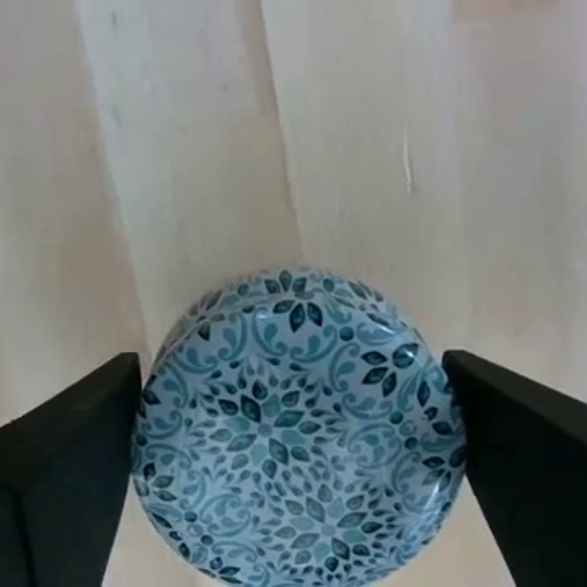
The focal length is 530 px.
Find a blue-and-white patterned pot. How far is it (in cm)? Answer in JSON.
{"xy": [300, 439], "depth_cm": 9.0}
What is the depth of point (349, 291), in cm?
9.1
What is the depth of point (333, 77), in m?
0.128
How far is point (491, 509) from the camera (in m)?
0.088
